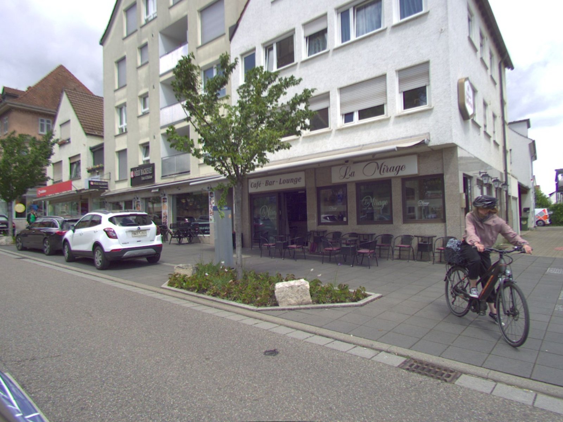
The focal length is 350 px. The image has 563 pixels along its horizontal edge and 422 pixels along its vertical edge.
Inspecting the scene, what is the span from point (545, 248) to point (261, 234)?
1084cm

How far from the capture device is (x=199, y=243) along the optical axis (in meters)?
16.0

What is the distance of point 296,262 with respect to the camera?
1001cm

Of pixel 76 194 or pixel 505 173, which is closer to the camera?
pixel 505 173

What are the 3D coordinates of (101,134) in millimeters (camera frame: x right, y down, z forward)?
(-12825, -5305, 24972)

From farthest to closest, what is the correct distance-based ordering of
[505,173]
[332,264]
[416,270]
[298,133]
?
[505,173] > [332,264] > [416,270] > [298,133]

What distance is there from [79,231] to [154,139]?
9295mm

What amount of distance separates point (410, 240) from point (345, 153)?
319 cm

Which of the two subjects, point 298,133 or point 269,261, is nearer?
point 298,133

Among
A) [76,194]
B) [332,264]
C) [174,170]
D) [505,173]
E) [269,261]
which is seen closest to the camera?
[332,264]

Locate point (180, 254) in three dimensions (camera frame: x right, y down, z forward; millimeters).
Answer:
(-3571, 1507, 12409)

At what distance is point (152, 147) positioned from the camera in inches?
752

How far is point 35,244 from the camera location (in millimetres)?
13868

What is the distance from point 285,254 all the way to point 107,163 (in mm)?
15958

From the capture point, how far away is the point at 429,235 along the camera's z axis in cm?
1017

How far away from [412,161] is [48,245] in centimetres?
1329

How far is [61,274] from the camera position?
8.76m

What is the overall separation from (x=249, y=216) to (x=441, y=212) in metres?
7.57

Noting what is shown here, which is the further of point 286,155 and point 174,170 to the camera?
point 174,170

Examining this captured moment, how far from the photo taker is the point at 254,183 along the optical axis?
14.5 metres

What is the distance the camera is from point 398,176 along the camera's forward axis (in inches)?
425

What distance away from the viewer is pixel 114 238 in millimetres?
9542

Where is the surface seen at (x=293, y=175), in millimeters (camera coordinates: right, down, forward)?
(456, -1303, 13318)
